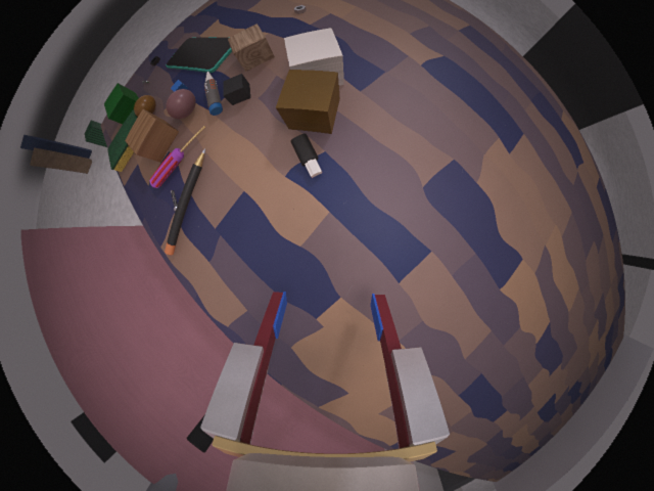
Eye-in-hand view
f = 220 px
<question>If I'm the end effector, what's the offset to the cube located at (x=315, y=52) from my fingertips? Give it in cm. Write numbers in words.</question>
<answer>One centimetre left / twenty-two centimetres up / seven centimetres forward</answer>
<question>What is the lateral distance, with direction, from the gripper tips to the cube located at (x=310, y=100)? Give it in cm. Write numbers in words.</question>
<answer>Two centimetres left</answer>
<question>Using the camera on my hand, how far up or down is the screwdriver from where I point? Give it in cm. Write numbers in words.</question>
<answer>Twelve centimetres up</answer>
<question>Give the sideways, vertical and forward/back distances from the fingertips to the plug. Give it in cm. Write numbers in words.</question>
<answer>Two centimetres left / eleven centimetres up / eight centimetres forward</answer>
<question>Between the block located at (x=236, y=89) and the marker located at (x=183, y=204), which sits closer to the tool tip?</question>
<answer>The marker</answer>
<question>Do you know how far the fingertips are from the marker located at (x=213, y=95)? Give it in cm. Write numbers in words.</question>
<answer>Twenty-seven centimetres</answer>
<question>What's nearer the fingertips, the surface at (x=405, y=117) or the surface at (x=171, y=101)?</question>
<answer>The surface at (x=405, y=117)</answer>
<question>What vertical correction in the tool frame aligns the tool tip with the cube located at (x=310, y=100)? Give it in cm. Write numbers in words.</question>
<answer>Sixteen centimetres up</answer>
